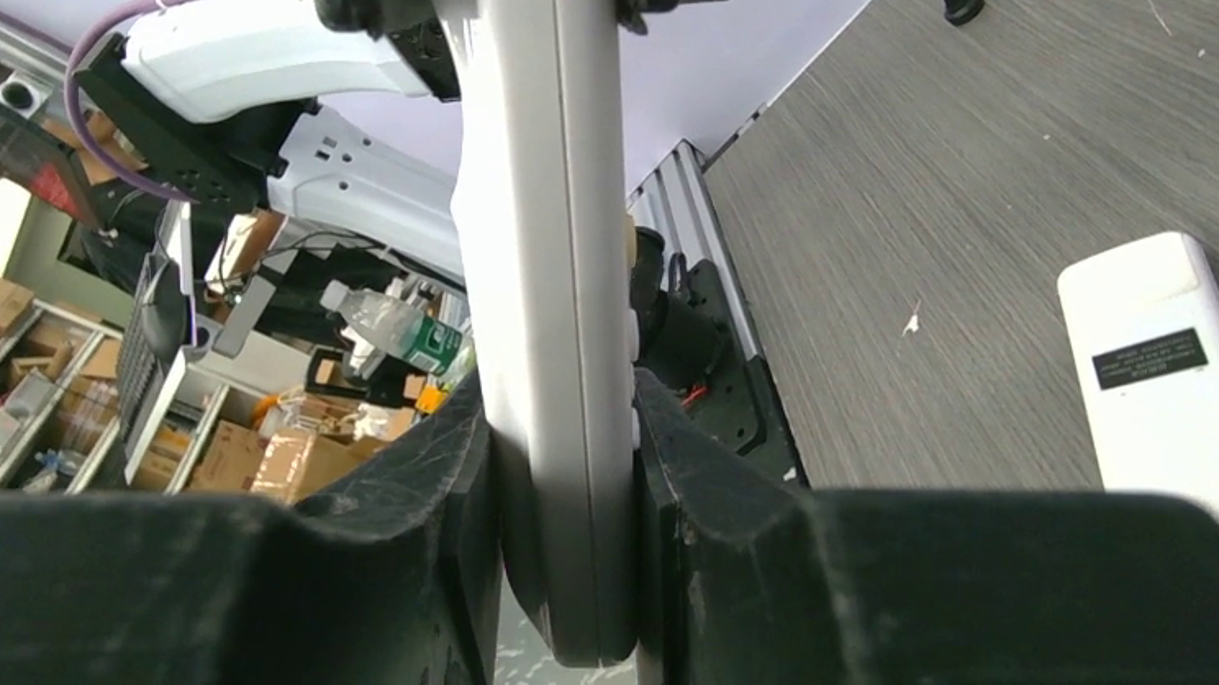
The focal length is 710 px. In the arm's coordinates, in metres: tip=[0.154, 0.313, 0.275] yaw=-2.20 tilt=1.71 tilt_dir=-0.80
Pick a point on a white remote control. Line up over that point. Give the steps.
White remote control: at (1175, 407)
Going straight down, the gripper lands: below the picture
Error right in the picture ~ 0.072 m
Error up in the picture ~ 0.080 m
Picture right, in the arm's axes = (cos(yaw), sin(yaw)) = (cos(-2.20), sin(-2.20)) = (-0.589, -0.808)
Picture up, in the arm's axes = (-sin(yaw), cos(yaw)) = (0.808, -0.589)
Move = error right * picture right + error up * picture up = 0.072 * (-0.589, -0.808) + 0.080 * (0.808, -0.589) = (0.022, -0.105) m
Goal = tip + move = (0.154, 0.313) + (0.022, -0.105) = (0.176, 0.208) m
Length of the move = sqrt(0.022**2 + (-0.105)**2) = 0.107 m
Lined up already (within 0.02 m)? 0.107 >= 0.02, so no
